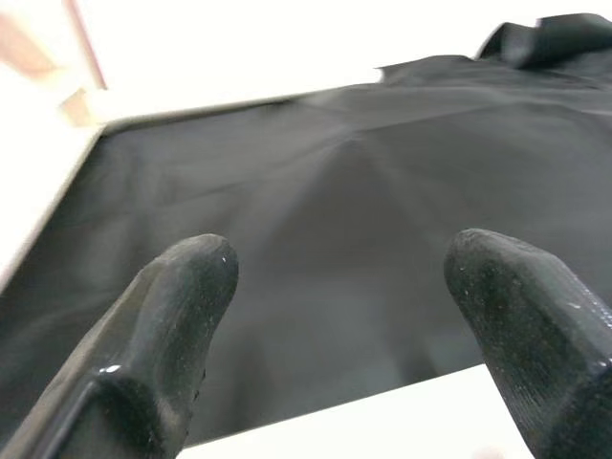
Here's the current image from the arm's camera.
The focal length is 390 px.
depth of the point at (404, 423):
14 cm
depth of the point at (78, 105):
39 cm
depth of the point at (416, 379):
16 cm
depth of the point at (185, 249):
8 cm
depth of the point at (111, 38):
53 cm
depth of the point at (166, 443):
6 cm
